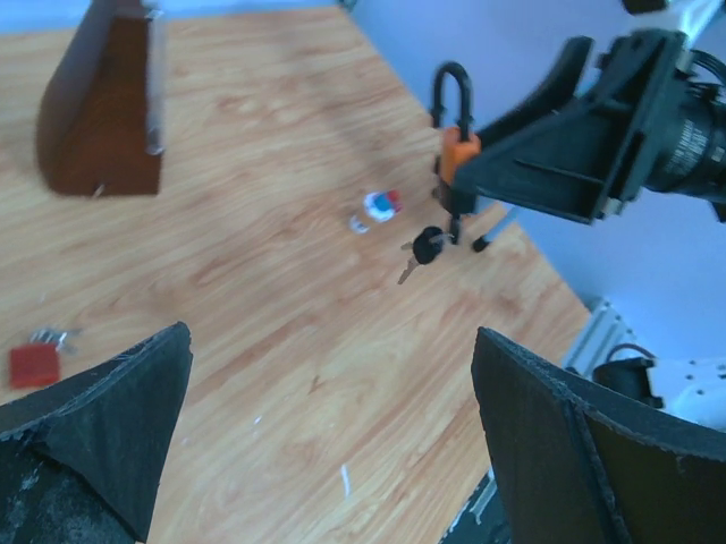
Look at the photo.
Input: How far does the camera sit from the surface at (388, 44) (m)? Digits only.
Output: 0.931
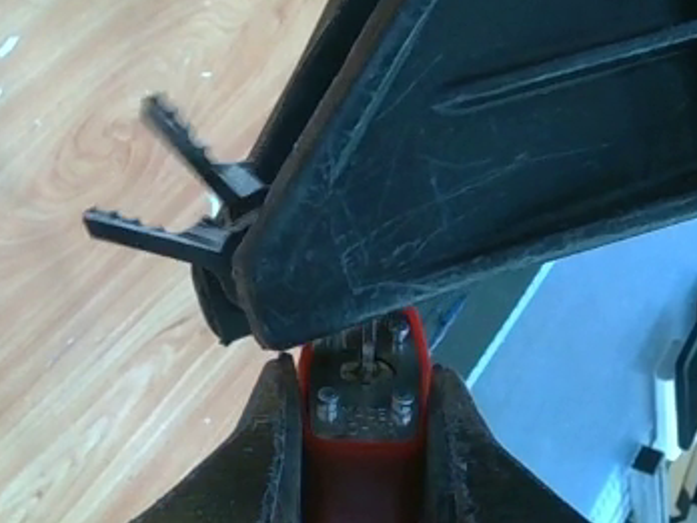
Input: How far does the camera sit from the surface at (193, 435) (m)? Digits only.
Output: 0.361
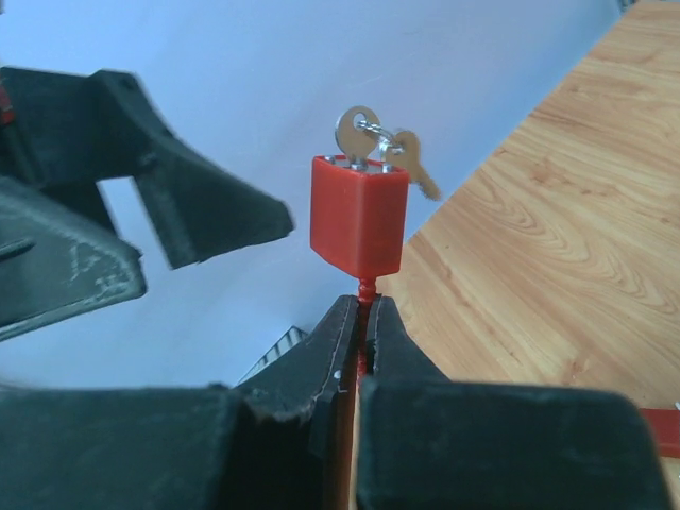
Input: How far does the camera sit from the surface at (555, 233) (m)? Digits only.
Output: 0.499
